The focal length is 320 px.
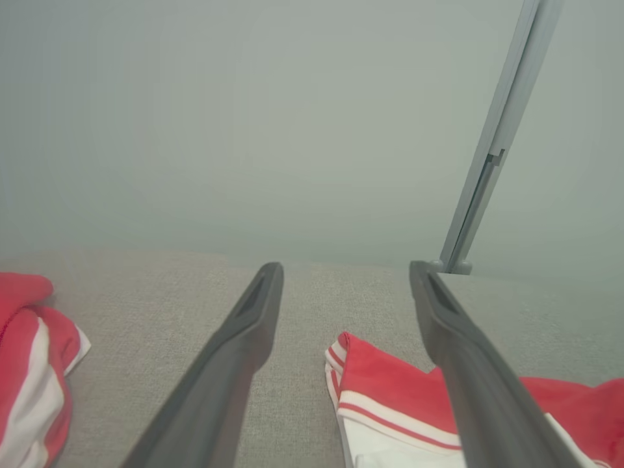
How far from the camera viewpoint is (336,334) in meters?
0.279

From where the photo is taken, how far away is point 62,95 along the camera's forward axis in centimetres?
55.7

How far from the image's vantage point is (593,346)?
0.952 ft

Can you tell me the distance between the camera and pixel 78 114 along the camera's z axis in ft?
1.870

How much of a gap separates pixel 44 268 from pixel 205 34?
1.332 ft

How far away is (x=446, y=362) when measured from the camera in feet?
0.238

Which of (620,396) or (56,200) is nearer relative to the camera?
(620,396)

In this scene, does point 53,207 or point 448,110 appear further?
point 53,207

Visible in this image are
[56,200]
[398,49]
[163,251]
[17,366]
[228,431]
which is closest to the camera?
[228,431]

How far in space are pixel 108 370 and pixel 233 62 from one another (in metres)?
0.488

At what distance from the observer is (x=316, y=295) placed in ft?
1.096

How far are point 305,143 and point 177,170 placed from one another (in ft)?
0.781

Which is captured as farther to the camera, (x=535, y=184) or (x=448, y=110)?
(x=535, y=184)

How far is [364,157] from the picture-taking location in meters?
0.607

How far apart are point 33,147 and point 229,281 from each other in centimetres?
50.0

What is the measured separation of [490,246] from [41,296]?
0.765 meters

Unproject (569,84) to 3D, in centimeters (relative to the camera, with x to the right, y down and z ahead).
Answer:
(49.0, -29.0, 54.9)

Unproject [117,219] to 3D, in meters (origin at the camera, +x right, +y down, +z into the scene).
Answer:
(-0.369, -0.027, 0.650)

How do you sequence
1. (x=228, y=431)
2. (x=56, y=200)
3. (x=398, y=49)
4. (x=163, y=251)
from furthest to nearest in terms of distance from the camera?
(x=56, y=200), (x=398, y=49), (x=163, y=251), (x=228, y=431)

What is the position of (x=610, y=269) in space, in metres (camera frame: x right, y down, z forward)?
(0.769, 0.090, 0.711)

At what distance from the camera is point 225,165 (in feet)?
2.009

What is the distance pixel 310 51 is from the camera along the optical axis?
0.537 meters

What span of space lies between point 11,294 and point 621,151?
964 mm
